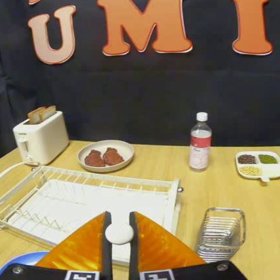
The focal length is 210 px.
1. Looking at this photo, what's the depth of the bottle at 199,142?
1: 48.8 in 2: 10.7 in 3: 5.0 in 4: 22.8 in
4
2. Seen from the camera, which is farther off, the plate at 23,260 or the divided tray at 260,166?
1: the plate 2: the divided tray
2
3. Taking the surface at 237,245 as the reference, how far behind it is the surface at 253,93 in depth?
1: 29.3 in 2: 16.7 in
2
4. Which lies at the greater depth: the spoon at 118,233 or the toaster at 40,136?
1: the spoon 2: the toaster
2
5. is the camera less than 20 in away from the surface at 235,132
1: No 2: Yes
1
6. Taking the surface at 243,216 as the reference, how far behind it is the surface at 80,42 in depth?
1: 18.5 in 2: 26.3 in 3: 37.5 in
1
